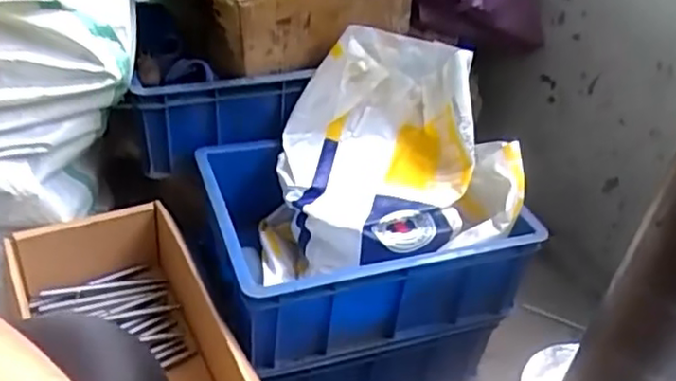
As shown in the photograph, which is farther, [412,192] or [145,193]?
[145,193]

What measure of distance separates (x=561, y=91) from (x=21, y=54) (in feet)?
2.887

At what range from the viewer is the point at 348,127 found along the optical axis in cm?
96.9

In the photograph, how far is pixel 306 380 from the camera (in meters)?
0.844

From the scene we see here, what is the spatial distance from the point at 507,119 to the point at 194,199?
0.640 metres

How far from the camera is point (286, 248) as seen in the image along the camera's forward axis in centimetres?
94.0

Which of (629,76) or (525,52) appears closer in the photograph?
(629,76)

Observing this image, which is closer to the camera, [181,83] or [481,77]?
[181,83]

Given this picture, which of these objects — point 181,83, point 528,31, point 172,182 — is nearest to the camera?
point 181,83

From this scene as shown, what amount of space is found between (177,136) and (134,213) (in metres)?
0.121

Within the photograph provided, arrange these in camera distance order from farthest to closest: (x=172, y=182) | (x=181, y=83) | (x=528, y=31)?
(x=528, y=31)
(x=172, y=182)
(x=181, y=83)

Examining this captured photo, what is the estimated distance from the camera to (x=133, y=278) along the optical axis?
3.030ft

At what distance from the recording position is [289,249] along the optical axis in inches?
37.61

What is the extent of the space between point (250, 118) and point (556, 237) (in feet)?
2.075

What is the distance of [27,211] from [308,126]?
0.376 metres

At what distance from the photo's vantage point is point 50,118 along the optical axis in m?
0.824

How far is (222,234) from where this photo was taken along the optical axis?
796 millimetres

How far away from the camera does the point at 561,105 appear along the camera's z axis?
122.1 cm

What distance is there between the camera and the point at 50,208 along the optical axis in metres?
0.865

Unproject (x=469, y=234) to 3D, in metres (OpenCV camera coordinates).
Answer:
(0.166, 0.056, 0.856)

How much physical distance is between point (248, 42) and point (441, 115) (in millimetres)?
283

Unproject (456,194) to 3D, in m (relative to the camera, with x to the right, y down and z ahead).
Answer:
(0.159, 0.006, 0.900)

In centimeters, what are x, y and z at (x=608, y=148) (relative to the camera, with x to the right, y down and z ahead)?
(45.8, -7.1, 114.2)
